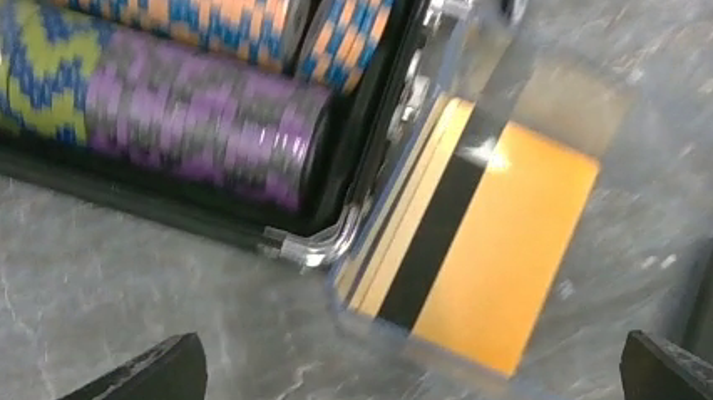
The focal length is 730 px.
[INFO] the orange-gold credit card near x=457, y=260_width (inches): 2.3
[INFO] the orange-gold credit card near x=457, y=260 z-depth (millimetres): 240
